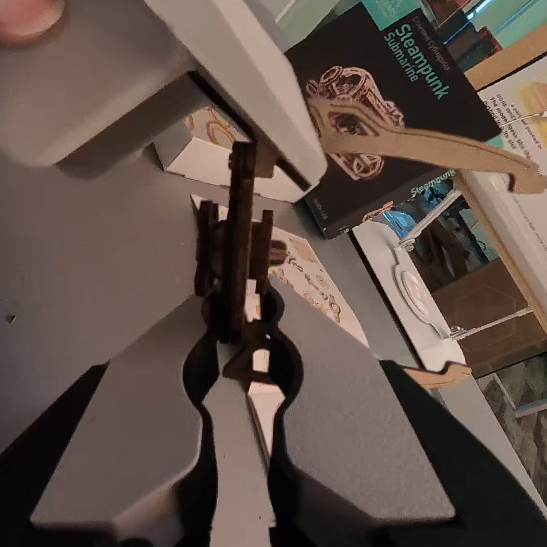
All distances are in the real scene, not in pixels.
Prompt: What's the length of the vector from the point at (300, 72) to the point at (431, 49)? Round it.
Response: 12 centimetres

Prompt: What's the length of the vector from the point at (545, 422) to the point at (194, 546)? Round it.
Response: 514 centimetres

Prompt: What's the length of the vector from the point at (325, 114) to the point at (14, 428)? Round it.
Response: 14 centimetres

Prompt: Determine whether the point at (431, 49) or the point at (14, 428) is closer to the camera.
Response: the point at (14, 428)

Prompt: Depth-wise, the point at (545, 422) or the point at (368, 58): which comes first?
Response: the point at (368, 58)

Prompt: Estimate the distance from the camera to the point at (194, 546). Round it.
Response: 16 centimetres

